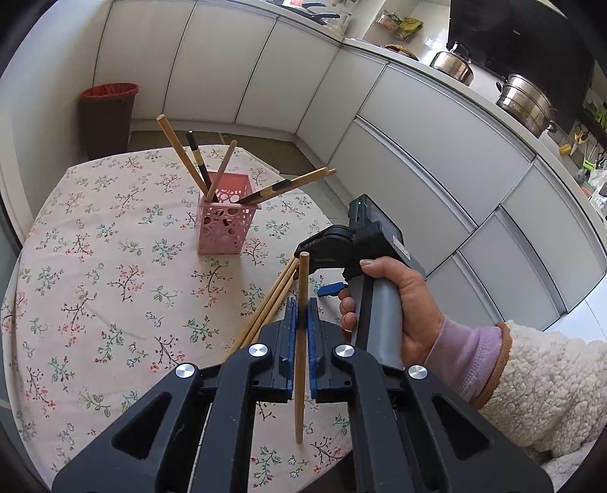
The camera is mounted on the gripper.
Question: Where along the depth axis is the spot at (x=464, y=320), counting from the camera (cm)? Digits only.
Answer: 64.7

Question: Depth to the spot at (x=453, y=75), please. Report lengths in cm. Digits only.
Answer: 69.5

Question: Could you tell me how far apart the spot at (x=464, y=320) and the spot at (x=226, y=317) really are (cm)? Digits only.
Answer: 77.5

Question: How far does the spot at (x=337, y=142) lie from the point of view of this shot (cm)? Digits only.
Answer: 107.0

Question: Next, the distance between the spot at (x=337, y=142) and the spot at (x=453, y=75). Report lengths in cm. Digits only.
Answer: 71.7

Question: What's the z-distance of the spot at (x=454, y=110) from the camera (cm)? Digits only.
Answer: 57.9

